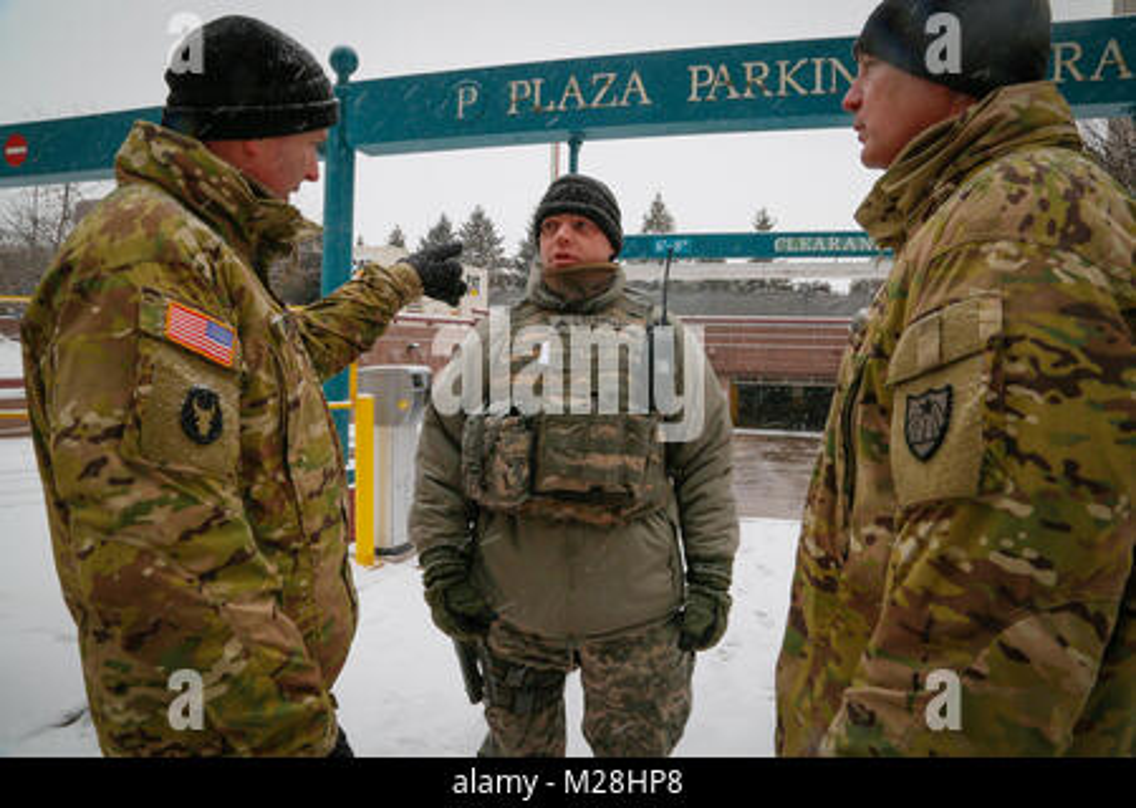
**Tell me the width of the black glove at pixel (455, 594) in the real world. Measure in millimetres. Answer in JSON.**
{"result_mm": 104}

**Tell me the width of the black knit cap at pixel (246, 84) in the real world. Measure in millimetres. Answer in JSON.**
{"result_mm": 182}

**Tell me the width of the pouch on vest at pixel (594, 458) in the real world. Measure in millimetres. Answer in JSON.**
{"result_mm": 240}

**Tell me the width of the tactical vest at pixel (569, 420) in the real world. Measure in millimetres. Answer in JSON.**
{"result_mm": 430}

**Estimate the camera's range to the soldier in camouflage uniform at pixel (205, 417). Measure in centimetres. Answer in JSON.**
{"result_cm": 97.7}

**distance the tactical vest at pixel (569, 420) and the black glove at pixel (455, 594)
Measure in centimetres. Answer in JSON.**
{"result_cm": 43.4}

